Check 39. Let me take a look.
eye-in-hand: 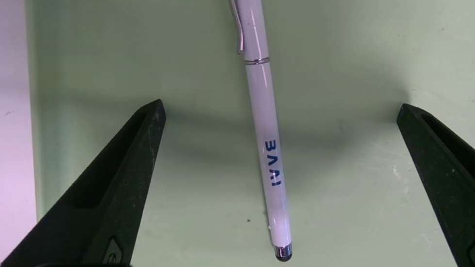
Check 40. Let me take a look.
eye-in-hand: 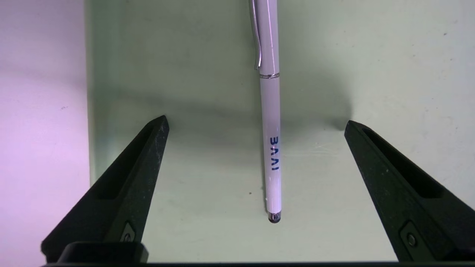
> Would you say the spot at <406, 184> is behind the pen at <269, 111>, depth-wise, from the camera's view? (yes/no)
No.
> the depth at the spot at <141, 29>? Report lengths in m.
0.096 metres.
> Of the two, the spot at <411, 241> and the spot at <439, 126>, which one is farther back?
The spot at <439, 126>.
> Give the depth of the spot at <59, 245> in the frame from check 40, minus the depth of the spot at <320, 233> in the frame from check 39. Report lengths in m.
-0.084 metres.
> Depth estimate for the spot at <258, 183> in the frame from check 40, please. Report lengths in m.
0.134 metres.
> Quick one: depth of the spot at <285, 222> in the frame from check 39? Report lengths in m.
0.134 metres.
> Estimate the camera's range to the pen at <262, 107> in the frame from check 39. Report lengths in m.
0.118 metres.
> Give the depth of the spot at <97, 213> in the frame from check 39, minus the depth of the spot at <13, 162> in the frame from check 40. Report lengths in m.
-0.053 metres.
